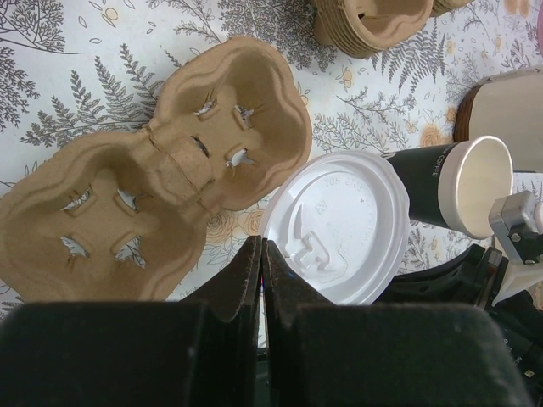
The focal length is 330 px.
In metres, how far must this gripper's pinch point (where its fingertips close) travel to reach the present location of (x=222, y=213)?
0.128

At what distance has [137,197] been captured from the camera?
0.744ft

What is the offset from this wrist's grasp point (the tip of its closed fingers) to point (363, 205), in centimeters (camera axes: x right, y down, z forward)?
(5.6, -1.9, 3.3)

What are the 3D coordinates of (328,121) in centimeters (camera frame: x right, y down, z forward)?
(6.1, -8.1, 31.9)

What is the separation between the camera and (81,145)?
17.6cm

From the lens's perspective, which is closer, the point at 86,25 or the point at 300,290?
the point at 300,290

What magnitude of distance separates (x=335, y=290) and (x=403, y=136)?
256mm

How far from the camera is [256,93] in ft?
0.824

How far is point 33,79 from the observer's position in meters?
0.199

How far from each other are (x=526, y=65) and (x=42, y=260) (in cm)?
66.3

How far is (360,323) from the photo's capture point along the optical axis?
3.2 centimetres

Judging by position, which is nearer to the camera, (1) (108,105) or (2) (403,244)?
(2) (403,244)

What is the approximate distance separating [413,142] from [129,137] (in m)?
0.321

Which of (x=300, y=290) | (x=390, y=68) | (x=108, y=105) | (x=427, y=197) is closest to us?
(x=300, y=290)

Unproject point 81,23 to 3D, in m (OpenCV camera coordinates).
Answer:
(-0.117, -0.116, 0.208)

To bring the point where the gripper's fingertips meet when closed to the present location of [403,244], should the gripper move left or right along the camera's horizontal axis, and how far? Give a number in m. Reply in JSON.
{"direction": "right", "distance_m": 0.080}

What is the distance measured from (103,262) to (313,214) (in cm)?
15.0

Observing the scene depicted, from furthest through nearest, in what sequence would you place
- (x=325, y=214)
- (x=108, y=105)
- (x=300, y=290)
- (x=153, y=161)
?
(x=108, y=105) > (x=153, y=161) > (x=325, y=214) > (x=300, y=290)

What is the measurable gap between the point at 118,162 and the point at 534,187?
2.181 feet

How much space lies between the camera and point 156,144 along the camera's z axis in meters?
0.206

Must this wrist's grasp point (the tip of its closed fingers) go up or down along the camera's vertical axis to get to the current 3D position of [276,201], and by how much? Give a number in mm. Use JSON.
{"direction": "up", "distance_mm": 20}

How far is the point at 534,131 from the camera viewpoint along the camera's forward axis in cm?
35.2

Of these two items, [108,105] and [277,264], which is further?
[108,105]

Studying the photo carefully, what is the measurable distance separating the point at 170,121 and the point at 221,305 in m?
0.161

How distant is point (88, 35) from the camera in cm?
21.1

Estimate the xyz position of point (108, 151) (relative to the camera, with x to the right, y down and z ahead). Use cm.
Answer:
(-9.0, -3.2, 18.9)

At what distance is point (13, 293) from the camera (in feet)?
0.673
